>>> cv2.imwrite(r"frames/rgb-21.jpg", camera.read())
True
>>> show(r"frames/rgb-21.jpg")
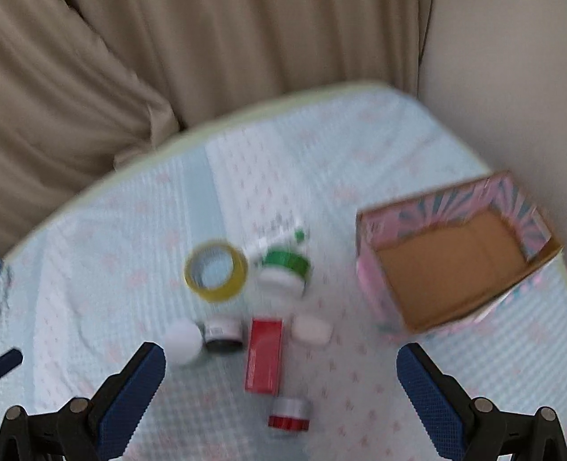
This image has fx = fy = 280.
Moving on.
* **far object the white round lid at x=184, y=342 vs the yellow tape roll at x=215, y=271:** yellow tape roll
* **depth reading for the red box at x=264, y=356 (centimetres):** 32.1
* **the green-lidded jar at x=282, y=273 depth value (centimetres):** 37.3
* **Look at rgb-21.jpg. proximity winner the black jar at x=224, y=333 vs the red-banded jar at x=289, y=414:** red-banded jar
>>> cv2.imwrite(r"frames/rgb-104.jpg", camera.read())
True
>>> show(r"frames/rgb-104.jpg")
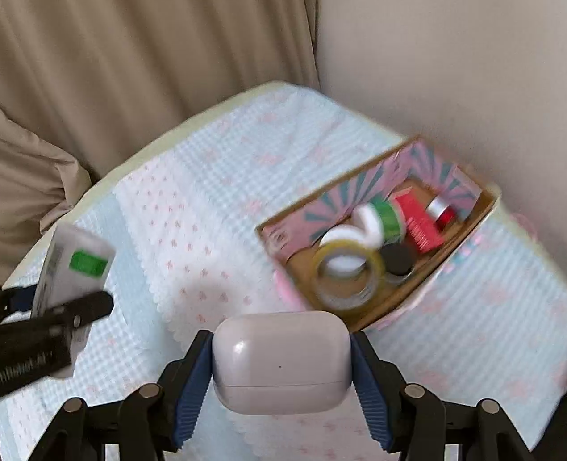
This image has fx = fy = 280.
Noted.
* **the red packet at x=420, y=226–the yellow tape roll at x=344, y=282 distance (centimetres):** 13.9
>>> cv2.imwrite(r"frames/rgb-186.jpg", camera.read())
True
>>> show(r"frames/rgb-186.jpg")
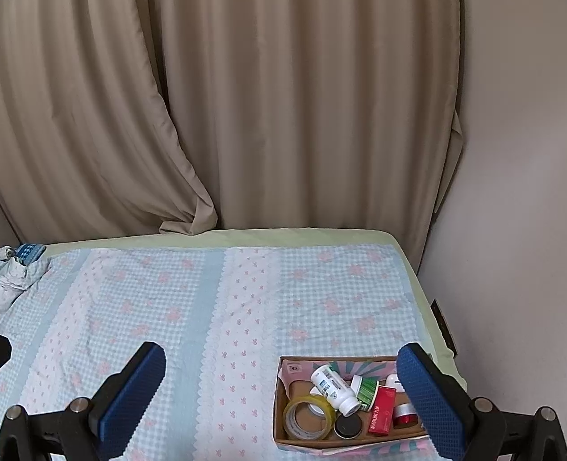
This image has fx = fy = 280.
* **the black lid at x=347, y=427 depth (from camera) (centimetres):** 38.4
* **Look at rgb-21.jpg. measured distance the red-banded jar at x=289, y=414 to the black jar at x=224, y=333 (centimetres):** 14.6
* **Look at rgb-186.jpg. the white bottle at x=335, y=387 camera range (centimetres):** 41.3
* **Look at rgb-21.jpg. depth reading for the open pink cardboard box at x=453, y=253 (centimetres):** 37.4
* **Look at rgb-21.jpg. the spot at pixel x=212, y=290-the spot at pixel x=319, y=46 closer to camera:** spot at pixel x=212, y=290
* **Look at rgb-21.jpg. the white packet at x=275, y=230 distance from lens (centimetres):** 42.6
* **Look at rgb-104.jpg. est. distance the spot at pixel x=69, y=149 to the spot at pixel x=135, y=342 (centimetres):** 58.9
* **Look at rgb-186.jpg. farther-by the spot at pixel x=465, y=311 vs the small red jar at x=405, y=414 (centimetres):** 30.1
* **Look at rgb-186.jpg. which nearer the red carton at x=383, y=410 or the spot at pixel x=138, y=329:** red carton at x=383, y=410
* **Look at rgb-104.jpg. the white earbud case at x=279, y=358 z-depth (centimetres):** 9.9
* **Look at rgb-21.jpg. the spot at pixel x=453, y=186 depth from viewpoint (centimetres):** 33.5
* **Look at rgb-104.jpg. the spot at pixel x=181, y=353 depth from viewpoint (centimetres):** 34.6
